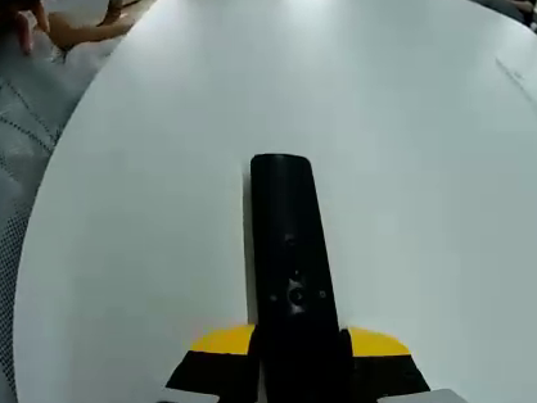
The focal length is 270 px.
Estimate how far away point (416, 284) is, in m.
0.138
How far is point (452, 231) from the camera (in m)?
0.156
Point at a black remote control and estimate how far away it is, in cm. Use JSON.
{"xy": [293, 281], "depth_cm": 11.6}
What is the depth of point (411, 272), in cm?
14.2
